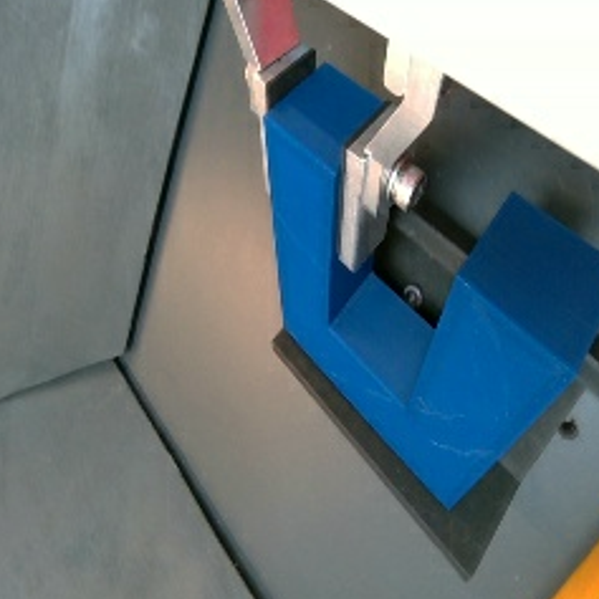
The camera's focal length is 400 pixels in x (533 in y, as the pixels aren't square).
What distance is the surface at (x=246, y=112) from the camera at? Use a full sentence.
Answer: The camera's distance to the surface at (x=246, y=112) comes out to 25.4 cm.
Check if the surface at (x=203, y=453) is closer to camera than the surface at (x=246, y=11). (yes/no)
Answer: No.
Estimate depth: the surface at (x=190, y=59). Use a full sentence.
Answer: From where the picture was taken, the surface at (x=190, y=59) is about 26.7 cm away.
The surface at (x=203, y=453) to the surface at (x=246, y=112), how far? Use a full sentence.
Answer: Taking depth into account, the surface at (x=203, y=453) and the surface at (x=246, y=112) are 19.3 cm apart.
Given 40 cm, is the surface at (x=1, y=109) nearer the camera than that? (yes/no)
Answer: Yes.
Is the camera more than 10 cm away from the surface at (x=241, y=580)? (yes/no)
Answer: Yes.
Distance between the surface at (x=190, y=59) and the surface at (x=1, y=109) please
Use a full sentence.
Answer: In the real scene, the surface at (x=190, y=59) and the surface at (x=1, y=109) are separated by 13.5 cm, point to point.
